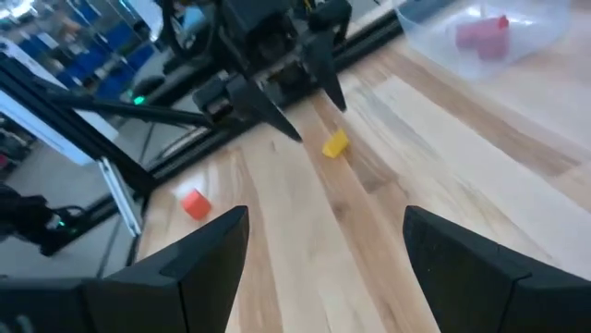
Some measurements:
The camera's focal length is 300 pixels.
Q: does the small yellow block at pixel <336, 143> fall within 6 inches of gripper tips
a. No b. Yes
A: a
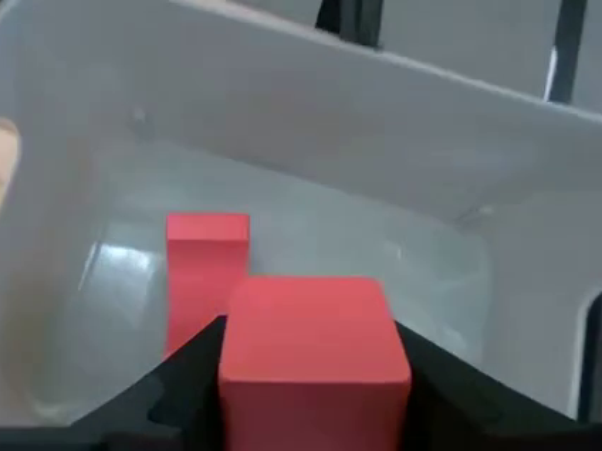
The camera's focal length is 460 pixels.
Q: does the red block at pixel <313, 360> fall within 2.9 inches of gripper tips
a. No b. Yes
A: b
